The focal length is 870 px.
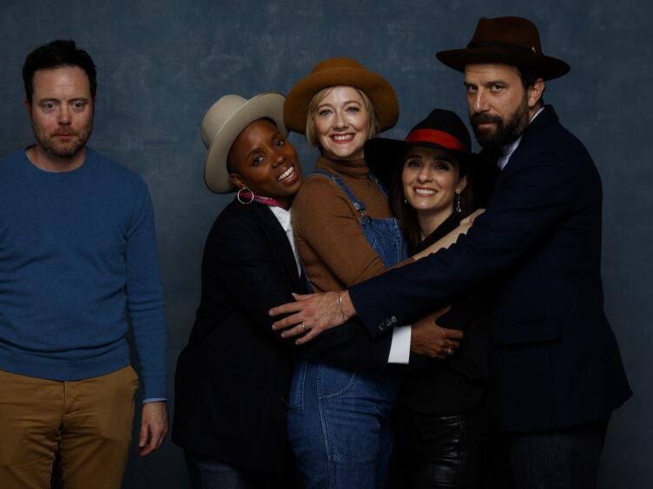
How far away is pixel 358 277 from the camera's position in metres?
2.64

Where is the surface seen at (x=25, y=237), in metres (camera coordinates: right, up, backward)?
(-0.97, 0.02, -2.80)

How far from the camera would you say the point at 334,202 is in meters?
2.70

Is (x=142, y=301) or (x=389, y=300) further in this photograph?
(x=142, y=301)

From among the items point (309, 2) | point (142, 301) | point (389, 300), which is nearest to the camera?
point (389, 300)

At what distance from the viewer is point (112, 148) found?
427 centimetres

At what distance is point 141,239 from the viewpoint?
9.98ft

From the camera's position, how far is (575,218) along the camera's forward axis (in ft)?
8.77

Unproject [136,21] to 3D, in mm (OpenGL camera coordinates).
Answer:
(-925, 1089, -4231)

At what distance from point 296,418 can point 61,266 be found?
3.00ft

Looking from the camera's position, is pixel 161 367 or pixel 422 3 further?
pixel 422 3

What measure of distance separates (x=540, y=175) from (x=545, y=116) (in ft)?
0.77

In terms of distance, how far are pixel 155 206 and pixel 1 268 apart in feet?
5.30

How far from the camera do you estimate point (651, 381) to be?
14.8ft

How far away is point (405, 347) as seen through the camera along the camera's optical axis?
2.61 metres

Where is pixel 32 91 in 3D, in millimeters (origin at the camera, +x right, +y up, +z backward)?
(-989, 517, -2922)

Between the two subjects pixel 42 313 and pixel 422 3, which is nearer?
pixel 42 313

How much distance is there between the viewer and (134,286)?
3.05 metres

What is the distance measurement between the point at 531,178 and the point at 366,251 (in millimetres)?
544

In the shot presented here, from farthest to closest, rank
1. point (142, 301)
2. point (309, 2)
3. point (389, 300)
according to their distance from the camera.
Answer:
point (309, 2) > point (142, 301) > point (389, 300)

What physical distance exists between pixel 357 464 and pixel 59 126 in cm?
145

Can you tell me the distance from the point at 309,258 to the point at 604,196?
223cm

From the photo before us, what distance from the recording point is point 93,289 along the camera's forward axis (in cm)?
288
